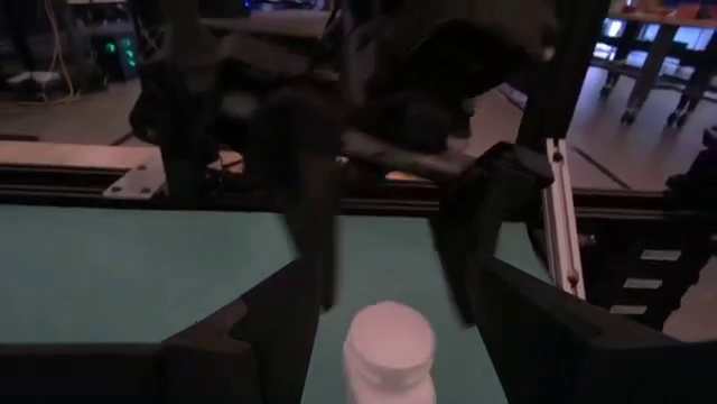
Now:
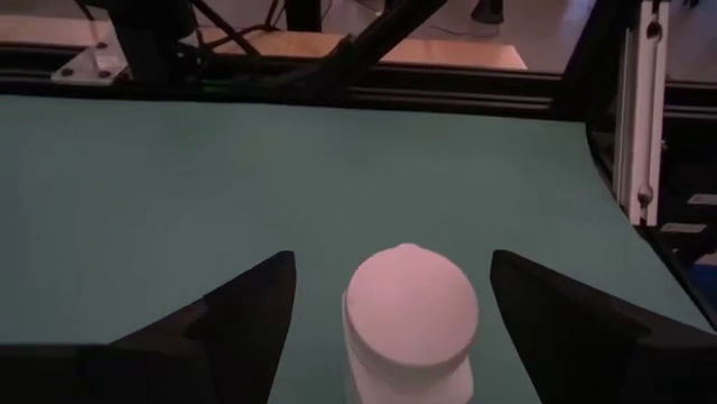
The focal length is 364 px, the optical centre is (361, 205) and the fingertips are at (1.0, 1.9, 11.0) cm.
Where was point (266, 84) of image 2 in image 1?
[275, 197]
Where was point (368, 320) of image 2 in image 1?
[362, 340]
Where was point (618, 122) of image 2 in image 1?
[546, 222]
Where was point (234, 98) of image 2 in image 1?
[249, 208]
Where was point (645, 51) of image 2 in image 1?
[554, 171]
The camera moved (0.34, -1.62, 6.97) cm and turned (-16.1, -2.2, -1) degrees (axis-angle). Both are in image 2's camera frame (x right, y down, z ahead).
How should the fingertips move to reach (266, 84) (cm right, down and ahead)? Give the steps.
Same point in image 1: (275, 197)
Lens distortion: small
Without the rotation = (275, 197) rotated by (16.1, 2.2, 1) degrees = (287, 90)
Disparity in x = 287 − 266 = 21 px
Pixels from centre = 287 − 361 = -74 px
Depth = (focal length × move right − pixels from centre × move ahead) ÷ disparity = (364 × 0.34 − (-74) × 6.97) ÷ 21 = (123.76 − (-515.78)) ÷ 21 = 639.54 ÷ 21 = 30.5 cm
Right of the camera = (x − centre x) × depth ÷ focal length = (266 − 361) × 30.5 ÷ 364 = -8.0 cm
Down from the camera = (y − centre y) × depth ÷ focal length = (84 − 205) × 30.5 ÷ 364 = -10.1 cm
From the fingertips = (right, down, depth) − fingertips = (-8.0, -10.1, 30.5) − (1.0, 1.9, 11.0) = (-9.0, -12.0, 19.5) cm
If I closed now, would that point be between the fingertips? no
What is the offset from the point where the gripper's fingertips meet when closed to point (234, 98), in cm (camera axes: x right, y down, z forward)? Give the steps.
Same point in image 1: (249, 208)
Lens distortion: small
Without the rotation = (249, 208) rotated by (16.1, 2.2, 1) degrees = (261, 102)
Disparity in x = 261 − 234 = 27 px
Pixels from centre = 261 − 361 = -100 px
Depth = (focal length × move right − pixels from centre × move ahead) ÷ disparity = (364 × 0.34 − (-100) × 6.97) ÷ 27 = (123.76 − (-697)) ÷ 27 = 820.76 ÷ 27 = 30.4 cm
Right of the camera = (x − centre x) × depth ÷ focal length = (234 − 361) × 30.4 ÷ 364 = -10.6 cm
Down from the camera = (y − centre y) × depth ÷ focal length = (98 − 205) × 30.4 ÷ 364 = -8.9 cm
From the fingertips = (right, down, depth) − fingertips = (-10.6, -8.9, 30.4) − (1.0, 1.9, 11.0) = (-11.6, -10.8, 19.4) cm
If I closed now, would that point be between the fingertips? no
